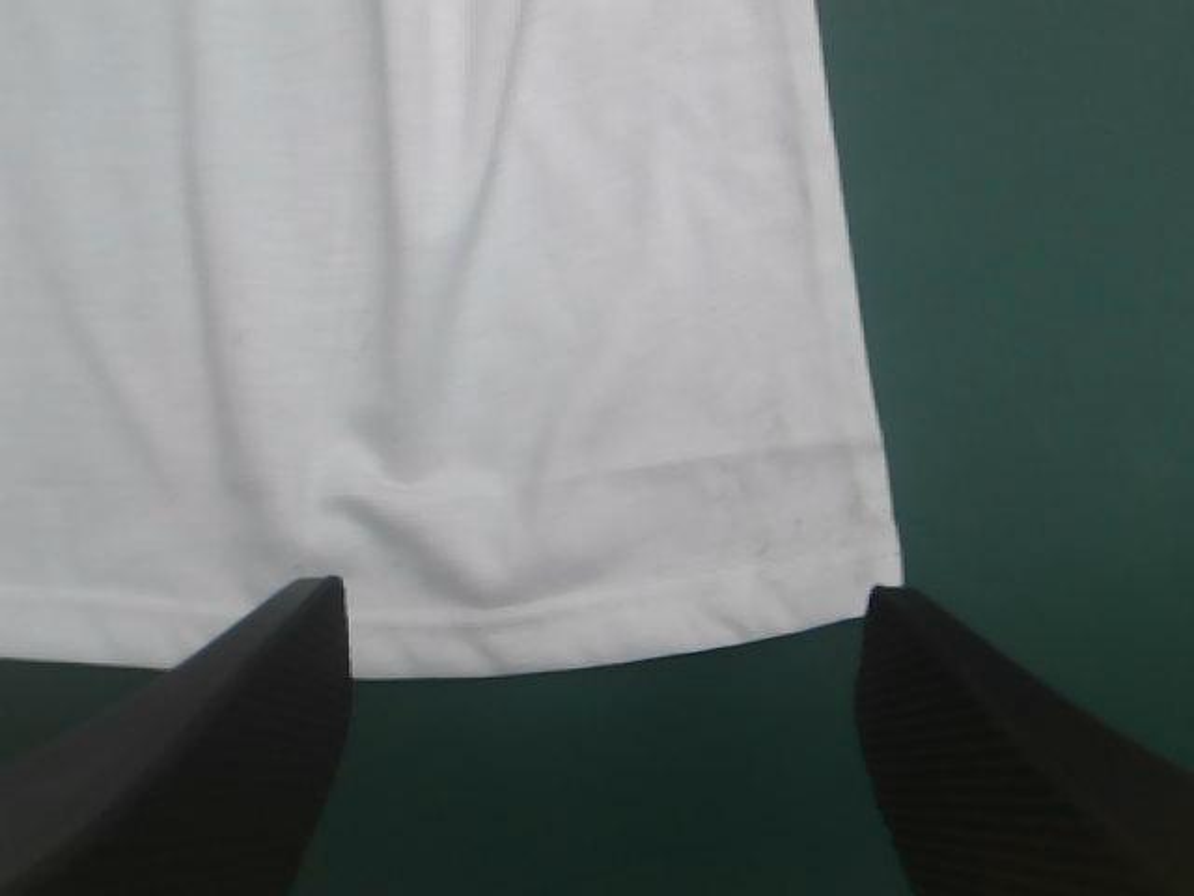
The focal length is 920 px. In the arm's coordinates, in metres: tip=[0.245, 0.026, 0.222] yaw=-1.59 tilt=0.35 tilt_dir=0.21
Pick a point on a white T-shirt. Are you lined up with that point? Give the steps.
White T-shirt: pixel (444, 303)
Spot straight below the gripper: (638, 509)
Gap right in the image ≈ -0.055 m
Gap up in the image ≈ 0.057 m
Image right, in the arm's axes = (cos(yaw), sin(yaw)) = (cos(-1.59), sin(-1.59)) = (-0.019, -1.000)
Image up, in the arm's axes = (-sin(yaw), cos(yaw)) = (1.000, -0.019)
Move = gap right × image right + gap up × image up = -0.055 × (-0.019, -1.000) + 0.057 × (1.000, -0.019) = (0.058, 0.054) m
Goal = tip + move = (0.245, 0.026) + (0.058, 0.054) = (0.303, 0.080) m
Distance to move = √(0.058² + 0.054²) = 0.079 m
Lined up (within 0.02 m)? 0.079 ≥ 0.02, so no
